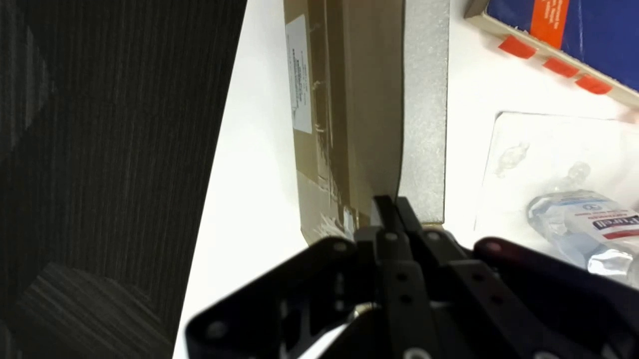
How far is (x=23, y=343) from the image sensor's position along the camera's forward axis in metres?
1.514

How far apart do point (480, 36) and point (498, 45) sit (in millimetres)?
19

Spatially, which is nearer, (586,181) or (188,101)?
(586,181)

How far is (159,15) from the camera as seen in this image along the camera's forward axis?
3.573ft

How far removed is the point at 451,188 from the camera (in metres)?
0.377

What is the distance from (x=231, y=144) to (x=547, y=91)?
0.306 m

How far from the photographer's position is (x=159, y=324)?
1.443m

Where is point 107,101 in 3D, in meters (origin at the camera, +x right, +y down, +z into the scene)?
(-0.690, -0.253, 1.175)

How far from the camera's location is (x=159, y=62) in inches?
44.47

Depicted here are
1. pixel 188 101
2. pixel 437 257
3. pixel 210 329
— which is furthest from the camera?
pixel 188 101

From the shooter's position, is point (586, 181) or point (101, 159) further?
point (101, 159)

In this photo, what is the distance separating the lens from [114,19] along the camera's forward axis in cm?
110.0

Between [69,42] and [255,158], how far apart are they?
1.106 meters

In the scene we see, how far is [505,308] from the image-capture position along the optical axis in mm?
85

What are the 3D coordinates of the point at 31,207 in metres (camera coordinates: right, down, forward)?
(-1.039, 0.096, 1.308)

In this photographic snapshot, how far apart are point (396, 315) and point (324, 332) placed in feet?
0.137

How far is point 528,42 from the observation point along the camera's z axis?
0.295 metres

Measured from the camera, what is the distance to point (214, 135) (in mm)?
1188

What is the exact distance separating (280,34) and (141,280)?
52.29 inches

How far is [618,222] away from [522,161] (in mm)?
94

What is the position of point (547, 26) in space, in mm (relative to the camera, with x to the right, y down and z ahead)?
(174, -119, 284)

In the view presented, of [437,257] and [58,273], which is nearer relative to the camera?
[437,257]

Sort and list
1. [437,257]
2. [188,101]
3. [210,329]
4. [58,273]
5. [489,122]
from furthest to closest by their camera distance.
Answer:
[58,273], [188,101], [489,122], [437,257], [210,329]
